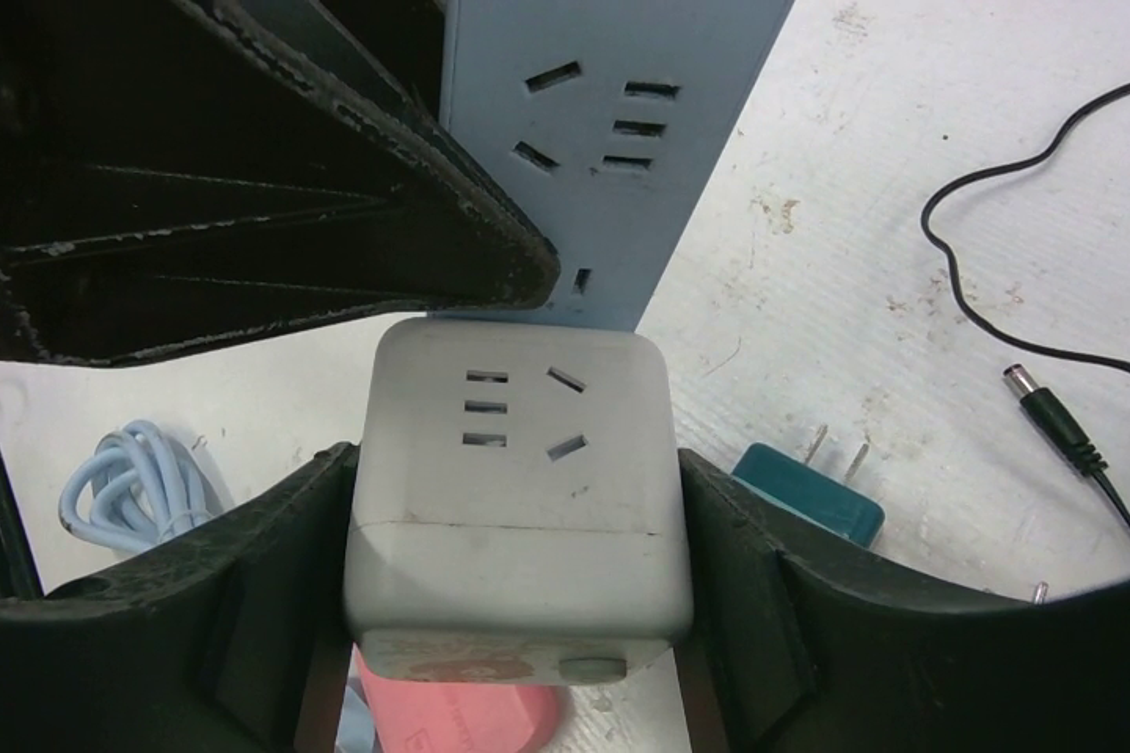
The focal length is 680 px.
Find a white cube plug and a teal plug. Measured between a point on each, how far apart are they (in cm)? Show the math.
White cube plug: at (518, 584), depth ≈ 10.2 cm
Teal plug: at (777, 477), depth ≈ 19.4 cm
Gap across the image ≈ 7.3 cm
Depth gap = 19.4 - 10.2 = 9.2 cm
Straight-line distance = sqrt(gap across the image^2 + depth gap^2) = sqrt(7.3^2 + 9.2^2) = 11.7 cm
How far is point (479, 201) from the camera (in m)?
0.101
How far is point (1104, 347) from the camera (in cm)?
19.7
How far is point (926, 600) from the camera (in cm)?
6.4
